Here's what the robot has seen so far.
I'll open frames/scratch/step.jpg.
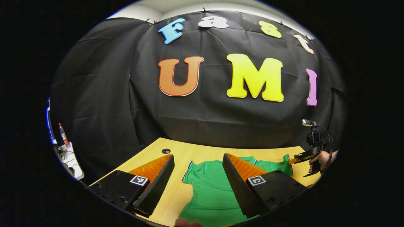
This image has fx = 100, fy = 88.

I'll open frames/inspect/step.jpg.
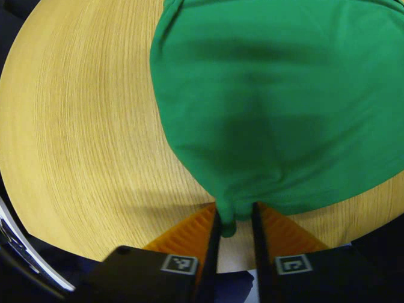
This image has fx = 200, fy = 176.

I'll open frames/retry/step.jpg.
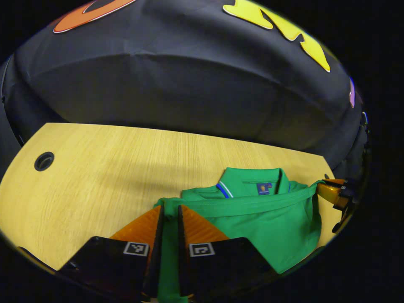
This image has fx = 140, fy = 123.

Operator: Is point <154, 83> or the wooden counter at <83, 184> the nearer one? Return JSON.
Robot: {"result": "wooden counter at <83, 184>"}
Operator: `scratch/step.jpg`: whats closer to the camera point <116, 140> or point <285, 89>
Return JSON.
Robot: {"result": "point <285, 89>"}
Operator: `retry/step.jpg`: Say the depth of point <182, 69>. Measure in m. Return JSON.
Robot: {"result_m": 0.193}
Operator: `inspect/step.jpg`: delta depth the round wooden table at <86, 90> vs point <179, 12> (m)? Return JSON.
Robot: {"result_m": 0.022}
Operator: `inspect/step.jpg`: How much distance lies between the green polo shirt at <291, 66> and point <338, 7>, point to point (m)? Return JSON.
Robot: {"result_m": 0.115}
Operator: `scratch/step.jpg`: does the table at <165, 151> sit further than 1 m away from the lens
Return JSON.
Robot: {"result": false}
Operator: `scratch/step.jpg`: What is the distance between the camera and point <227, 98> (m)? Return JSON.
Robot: {"result_m": 0.514}
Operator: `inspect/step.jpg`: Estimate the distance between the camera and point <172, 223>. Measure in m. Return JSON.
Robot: {"result_m": 0.147}
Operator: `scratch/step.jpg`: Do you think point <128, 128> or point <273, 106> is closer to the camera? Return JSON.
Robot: {"result": "point <273, 106>"}
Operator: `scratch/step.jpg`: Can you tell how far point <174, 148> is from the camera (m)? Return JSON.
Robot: {"result_m": 0.562}
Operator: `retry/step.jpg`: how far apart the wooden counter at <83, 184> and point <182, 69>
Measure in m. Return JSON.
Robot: {"result_m": 0.271}
